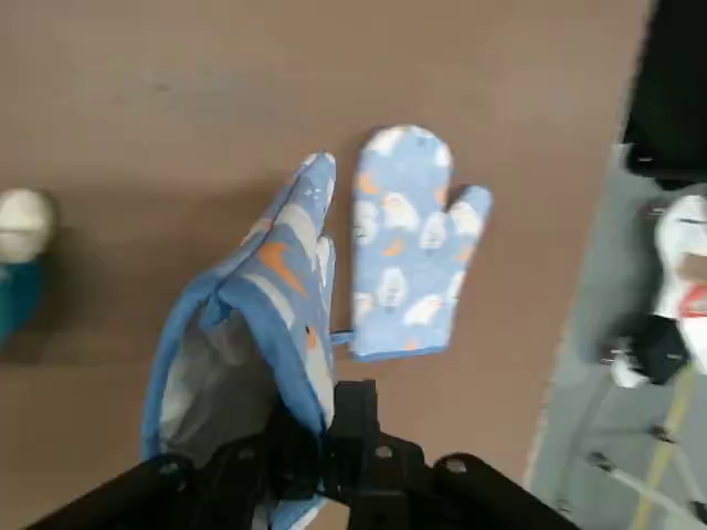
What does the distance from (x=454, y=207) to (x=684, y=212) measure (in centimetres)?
168.7

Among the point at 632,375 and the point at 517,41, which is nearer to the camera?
the point at 517,41

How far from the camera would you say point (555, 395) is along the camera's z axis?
1.903 metres

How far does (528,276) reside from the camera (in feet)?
1.889

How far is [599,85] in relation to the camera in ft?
1.720

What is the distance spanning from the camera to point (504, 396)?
0.630 meters

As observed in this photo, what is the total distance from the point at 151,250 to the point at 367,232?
0.676ft

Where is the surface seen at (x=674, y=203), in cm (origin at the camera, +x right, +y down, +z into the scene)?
(124.2, -25.8, 165.6)

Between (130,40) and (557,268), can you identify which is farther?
(557,268)

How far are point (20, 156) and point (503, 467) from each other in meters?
0.731

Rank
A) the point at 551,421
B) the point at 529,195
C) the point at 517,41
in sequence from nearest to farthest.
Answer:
1. the point at 517,41
2. the point at 529,195
3. the point at 551,421

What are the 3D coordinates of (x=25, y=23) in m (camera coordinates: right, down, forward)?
(-0.241, -0.179, 0.310)

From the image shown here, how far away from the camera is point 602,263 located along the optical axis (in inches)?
69.06

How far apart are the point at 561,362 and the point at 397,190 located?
5.630 feet

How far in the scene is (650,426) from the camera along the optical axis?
90.91 inches

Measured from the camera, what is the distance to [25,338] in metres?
0.370

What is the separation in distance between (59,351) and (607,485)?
276.4 centimetres

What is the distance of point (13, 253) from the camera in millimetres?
285

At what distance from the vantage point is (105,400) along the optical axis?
0.411 metres

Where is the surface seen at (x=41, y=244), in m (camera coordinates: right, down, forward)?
(-0.241, -0.019, 0.324)

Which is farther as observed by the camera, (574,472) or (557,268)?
(574,472)

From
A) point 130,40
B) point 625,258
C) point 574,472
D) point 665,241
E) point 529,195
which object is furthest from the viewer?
point 574,472

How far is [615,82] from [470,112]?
8.67 inches
